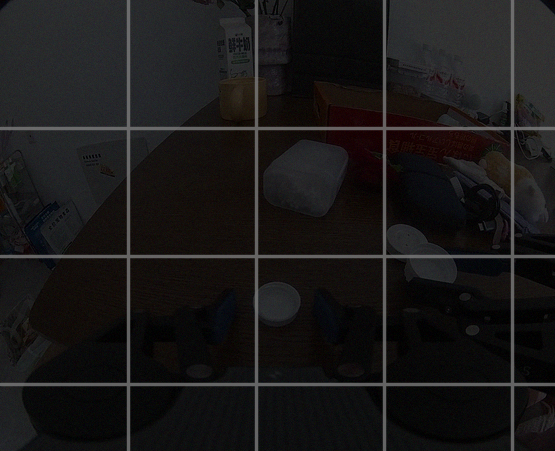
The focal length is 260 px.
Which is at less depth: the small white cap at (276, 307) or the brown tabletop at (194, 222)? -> The small white cap
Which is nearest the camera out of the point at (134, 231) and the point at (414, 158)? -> The point at (134, 231)
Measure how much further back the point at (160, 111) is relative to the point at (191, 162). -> About 0.472 m
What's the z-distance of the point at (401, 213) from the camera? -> About 0.243 m
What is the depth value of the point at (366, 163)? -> About 0.255 m
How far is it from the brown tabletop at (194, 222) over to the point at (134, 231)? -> About 0.062 m
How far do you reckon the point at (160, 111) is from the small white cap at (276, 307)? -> About 0.911 m
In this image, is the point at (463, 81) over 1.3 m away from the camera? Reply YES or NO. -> NO
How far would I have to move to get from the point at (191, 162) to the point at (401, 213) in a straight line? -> About 0.270 m
